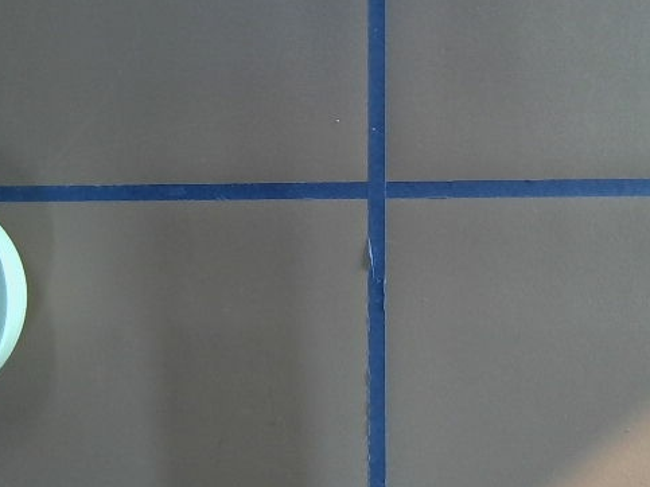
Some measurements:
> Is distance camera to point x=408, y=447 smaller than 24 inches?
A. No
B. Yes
B. Yes
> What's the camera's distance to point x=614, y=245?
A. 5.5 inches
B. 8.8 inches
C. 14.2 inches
C. 14.2 inches
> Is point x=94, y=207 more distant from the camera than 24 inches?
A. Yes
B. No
B. No
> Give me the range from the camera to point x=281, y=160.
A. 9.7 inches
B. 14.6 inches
B. 14.6 inches
